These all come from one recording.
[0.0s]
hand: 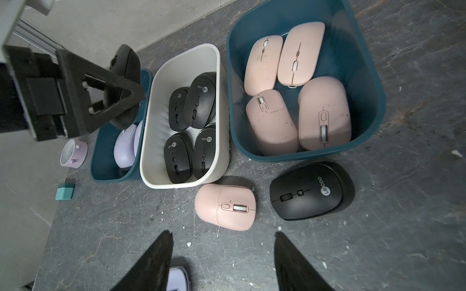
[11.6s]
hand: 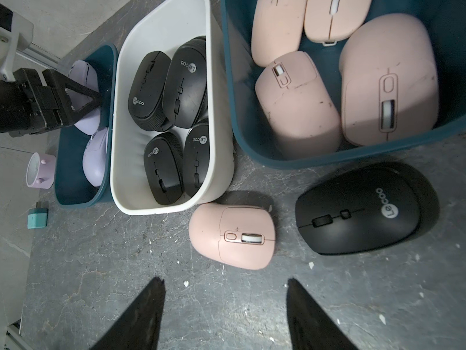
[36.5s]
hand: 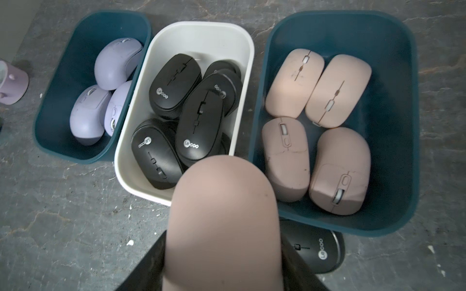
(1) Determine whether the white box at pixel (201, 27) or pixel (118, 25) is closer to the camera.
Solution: white box at pixel (201, 27)
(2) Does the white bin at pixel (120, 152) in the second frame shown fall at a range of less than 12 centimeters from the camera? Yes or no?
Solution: No
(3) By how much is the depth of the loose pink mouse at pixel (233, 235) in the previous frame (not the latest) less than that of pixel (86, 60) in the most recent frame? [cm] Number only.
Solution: 12.0
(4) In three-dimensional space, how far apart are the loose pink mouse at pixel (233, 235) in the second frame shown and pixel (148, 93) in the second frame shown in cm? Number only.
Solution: 19.6
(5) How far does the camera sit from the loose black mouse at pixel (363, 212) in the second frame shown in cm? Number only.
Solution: 15.0
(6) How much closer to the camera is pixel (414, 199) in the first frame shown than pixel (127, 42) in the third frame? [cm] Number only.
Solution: 12.5
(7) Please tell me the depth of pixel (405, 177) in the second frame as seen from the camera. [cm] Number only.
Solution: 14.4
